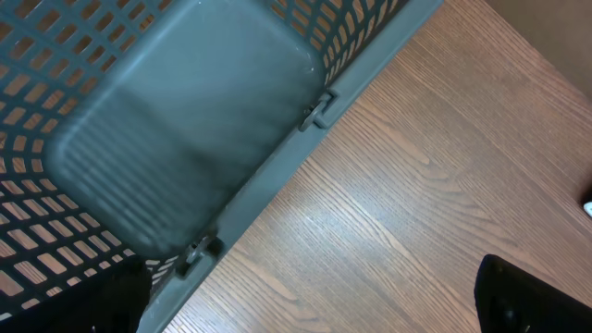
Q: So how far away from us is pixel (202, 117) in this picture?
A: 17.1 inches.
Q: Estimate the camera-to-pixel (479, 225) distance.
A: 18.2 inches.
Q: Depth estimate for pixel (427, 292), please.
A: 17.8 inches.
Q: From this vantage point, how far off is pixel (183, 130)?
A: 17.0 inches.
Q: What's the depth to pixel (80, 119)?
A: 16.5 inches.
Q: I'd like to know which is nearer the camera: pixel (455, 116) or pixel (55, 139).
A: Pixel (55, 139).
